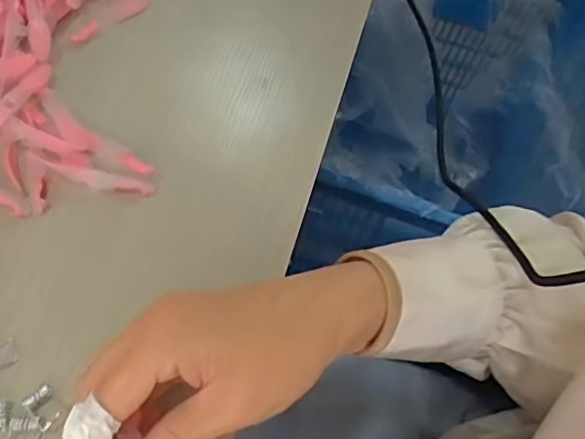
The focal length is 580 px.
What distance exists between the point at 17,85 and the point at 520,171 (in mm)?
949

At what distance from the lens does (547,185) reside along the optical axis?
3.351 ft

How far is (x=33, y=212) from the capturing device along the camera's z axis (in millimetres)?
340

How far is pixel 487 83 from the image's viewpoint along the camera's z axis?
1211 mm

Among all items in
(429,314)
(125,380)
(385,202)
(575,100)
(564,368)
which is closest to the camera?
(125,380)

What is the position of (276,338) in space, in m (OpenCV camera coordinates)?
(-0.008, 0.052, 0.263)

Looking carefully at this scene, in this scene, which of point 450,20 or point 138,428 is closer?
point 138,428

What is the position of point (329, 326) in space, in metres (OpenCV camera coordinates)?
(0.016, 0.048, 0.274)

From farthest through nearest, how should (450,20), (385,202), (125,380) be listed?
(450,20) > (385,202) > (125,380)

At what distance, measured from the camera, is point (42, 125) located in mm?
367

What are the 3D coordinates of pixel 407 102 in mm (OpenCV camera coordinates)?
(230, -238, 1173)

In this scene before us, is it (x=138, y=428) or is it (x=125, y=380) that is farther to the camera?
(x=138, y=428)

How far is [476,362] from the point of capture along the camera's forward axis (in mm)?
353

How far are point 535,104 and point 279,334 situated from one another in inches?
38.84

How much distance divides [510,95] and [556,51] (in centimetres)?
11.0

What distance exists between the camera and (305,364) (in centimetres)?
26.8

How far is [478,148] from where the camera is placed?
1.16m

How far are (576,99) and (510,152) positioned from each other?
0.472ft

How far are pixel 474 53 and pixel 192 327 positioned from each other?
1.23 m

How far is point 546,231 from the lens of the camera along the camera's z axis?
0.36 meters

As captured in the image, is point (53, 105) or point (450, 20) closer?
point (53, 105)

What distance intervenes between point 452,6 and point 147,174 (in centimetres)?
102.2

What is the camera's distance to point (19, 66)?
14.76 inches
